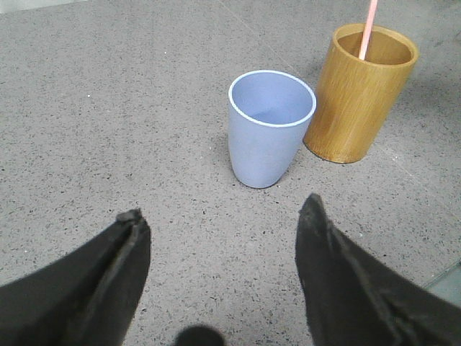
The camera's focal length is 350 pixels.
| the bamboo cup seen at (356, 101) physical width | 8 cm. |
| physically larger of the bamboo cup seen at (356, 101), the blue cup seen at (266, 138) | The bamboo cup. |
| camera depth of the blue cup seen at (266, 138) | 30 cm. |
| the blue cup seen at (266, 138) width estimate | 7 cm. |
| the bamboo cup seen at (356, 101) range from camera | 35 cm. |
